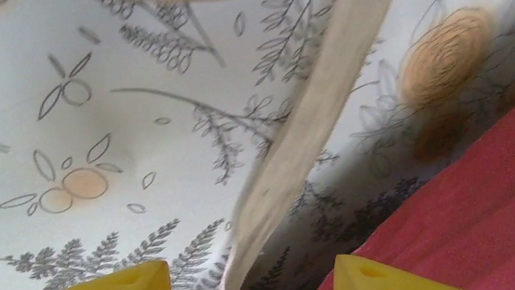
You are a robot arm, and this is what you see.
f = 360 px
How far forward, along the gripper's axis, is the cream ribbon near column 314, row 124 from the tips of the jaws? -> 4.7 cm
Does the cream ribbon near column 314, row 124 appear on the left or right relative to the tool tip? -> right
up or down, end-effector frame, gripper line to the cream ribbon near column 314, row 124, how far -> up: 2.2 cm
